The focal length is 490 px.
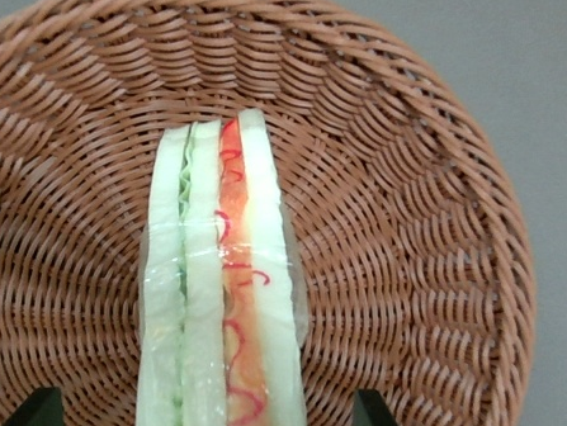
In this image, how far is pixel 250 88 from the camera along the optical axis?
23.5 centimetres

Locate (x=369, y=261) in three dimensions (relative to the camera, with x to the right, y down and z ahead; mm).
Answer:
(43, 25, 250)

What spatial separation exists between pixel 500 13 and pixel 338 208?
13.4 cm

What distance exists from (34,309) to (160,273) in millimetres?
119

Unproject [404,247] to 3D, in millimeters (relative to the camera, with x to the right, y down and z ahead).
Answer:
(60, 18, 253)

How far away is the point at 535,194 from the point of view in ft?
0.905

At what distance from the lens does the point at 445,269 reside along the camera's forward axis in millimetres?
236

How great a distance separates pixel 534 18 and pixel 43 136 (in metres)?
0.256

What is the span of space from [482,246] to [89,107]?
0.190 m

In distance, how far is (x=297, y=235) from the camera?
9.56 inches

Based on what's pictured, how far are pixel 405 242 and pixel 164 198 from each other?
0.134 metres

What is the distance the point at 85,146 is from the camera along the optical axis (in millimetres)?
233

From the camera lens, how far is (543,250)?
278 mm

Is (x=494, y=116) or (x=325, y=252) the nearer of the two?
(x=325, y=252)

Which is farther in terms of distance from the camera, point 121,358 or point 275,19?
point 121,358

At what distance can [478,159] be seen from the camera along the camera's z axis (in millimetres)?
209

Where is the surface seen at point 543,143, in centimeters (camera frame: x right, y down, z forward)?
(13.9, -3.7, 27.5)

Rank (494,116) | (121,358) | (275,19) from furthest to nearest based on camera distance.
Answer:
(494,116) → (121,358) → (275,19)

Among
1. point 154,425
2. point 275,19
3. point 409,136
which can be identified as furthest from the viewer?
point 409,136

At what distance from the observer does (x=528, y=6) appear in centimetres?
27.0

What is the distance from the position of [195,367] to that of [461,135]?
14.2cm

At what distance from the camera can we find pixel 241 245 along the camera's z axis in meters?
0.155

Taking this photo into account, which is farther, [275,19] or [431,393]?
[431,393]
